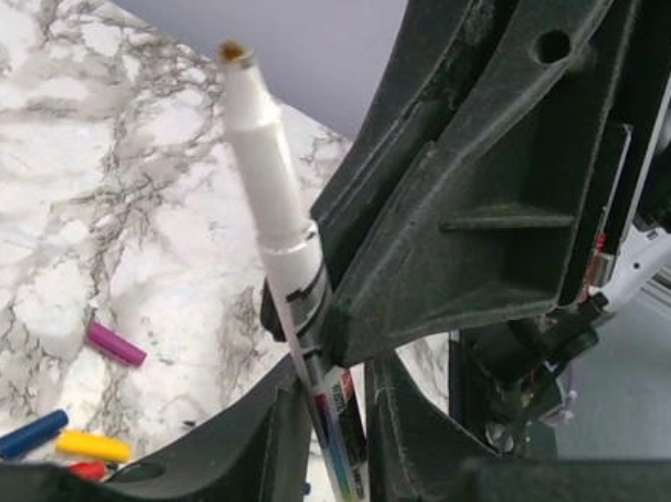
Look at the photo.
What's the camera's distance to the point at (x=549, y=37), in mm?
The depth of the point at (x=549, y=37) is 130 mm.

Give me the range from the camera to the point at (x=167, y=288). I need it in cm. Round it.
Seen from the camera, the point at (x=167, y=288) lies at a depth of 47 cm.

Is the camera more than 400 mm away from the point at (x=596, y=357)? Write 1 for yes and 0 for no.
1

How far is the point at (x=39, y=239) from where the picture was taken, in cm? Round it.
The point at (x=39, y=239) lies at roughly 44 cm from the camera.

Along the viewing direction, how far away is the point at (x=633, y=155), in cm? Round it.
From the lens, the point at (x=633, y=155) is about 15 cm away.

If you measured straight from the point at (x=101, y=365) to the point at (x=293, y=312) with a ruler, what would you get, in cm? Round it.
The 3D distance between the point at (x=101, y=365) and the point at (x=293, y=312) comes to 34 cm.

